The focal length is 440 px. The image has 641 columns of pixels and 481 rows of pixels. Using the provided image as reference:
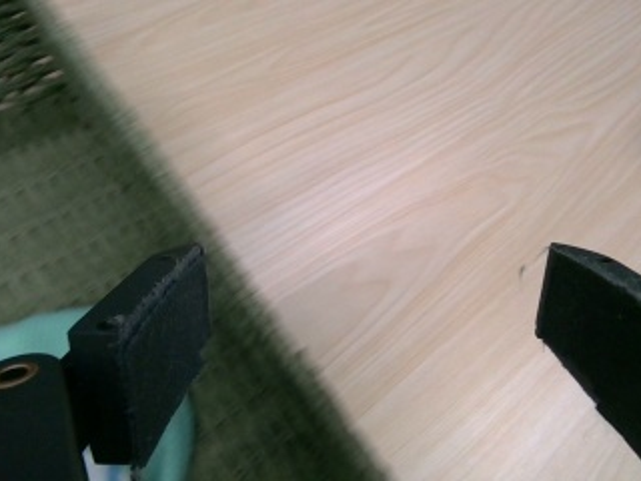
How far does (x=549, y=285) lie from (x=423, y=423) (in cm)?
16.8

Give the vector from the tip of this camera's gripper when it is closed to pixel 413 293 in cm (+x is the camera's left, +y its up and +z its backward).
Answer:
(-4.3, -2.5, -15.1)

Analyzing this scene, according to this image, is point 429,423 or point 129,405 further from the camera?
point 429,423

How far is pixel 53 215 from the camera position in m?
0.253

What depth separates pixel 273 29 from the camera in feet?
1.153

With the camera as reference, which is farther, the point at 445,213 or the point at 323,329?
the point at 445,213

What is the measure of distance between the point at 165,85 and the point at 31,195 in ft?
0.378

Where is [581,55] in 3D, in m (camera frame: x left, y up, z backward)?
(-0.244, 0.173, -0.394)

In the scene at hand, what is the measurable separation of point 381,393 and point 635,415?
177mm

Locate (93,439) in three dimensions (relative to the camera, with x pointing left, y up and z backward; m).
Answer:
(0.034, -0.030, -0.067)

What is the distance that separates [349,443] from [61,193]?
23.0 cm

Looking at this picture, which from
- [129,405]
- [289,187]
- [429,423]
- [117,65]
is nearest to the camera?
[129,405]

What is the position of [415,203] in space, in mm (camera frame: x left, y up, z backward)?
(-65, 25, -293)

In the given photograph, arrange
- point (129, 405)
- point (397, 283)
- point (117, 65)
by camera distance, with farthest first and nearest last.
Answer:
1. point (117, 65)
2. point (397, 283)
3. point (129, 405)

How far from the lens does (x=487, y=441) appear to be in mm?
232

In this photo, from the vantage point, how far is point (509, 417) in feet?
0.783

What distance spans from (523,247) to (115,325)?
11.03 inches

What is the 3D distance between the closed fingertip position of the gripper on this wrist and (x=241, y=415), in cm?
14.2

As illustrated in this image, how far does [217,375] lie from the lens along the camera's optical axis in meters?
0.225

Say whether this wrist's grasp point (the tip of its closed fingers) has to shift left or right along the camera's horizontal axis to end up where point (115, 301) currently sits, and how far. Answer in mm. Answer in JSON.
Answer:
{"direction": "left", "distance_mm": 47}

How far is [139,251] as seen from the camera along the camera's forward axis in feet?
0.815

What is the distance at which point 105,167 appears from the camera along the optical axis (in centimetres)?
27.0

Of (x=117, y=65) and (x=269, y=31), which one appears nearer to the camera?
(x=117, y=65)

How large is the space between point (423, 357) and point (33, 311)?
211 millimetres

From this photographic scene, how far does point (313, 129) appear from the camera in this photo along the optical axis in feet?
1.018

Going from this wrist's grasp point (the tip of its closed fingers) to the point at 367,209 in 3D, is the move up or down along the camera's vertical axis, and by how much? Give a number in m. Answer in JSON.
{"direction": "up", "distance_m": 0.028}

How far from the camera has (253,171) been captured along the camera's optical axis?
0.288m
